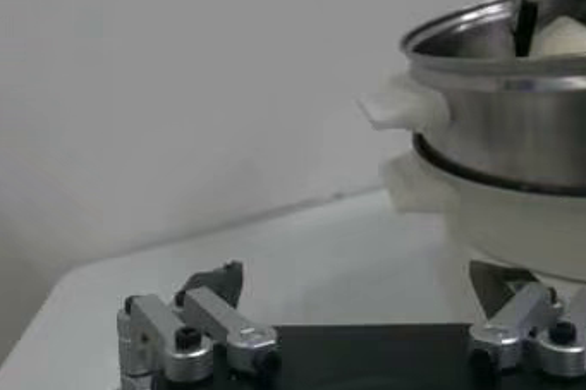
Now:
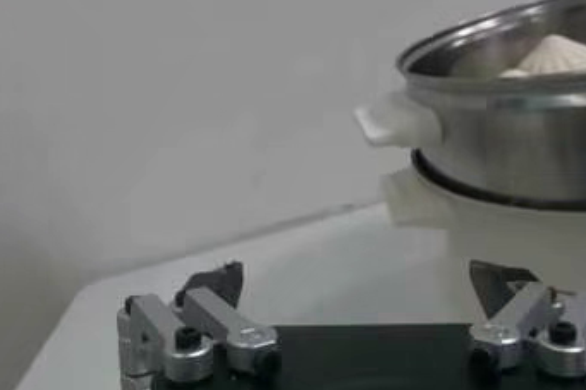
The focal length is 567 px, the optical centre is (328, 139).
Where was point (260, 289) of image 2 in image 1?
[251, 277]
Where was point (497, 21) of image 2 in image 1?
[501, 7]
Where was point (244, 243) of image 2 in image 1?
[241, 228]
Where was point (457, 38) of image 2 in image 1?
[462, 23]
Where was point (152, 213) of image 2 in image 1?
[140, 200]
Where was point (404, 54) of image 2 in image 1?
[408, 35]
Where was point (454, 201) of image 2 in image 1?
[457, 187]
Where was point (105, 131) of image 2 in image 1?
[93, 114]
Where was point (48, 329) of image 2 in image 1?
[32, 316]
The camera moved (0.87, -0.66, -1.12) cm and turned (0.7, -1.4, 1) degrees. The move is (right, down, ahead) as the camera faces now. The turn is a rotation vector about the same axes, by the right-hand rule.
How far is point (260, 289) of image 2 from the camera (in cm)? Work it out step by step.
In image 1: (251, 277)
Lens distortion: small
Corrected for the turn = (251, 277) rotated by (-0.7, 1.4, -1) degrees = (267, 285)
Parallax in x = 267 - 260 = 7 px, too small to triangulate
Estimated depth ≈ 59.0 cm
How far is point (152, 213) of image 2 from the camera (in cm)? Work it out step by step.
In image 1: (140, 200)
Lens distortion: small
Corrected for the turn = (140, 200) rotated by (-0.7, 1.4, -1) degrees = (156, 210)
Parallax in x = 156 - 152 = 4 px, too small to triangulate
Estimated depth ≈ 70.6 cm
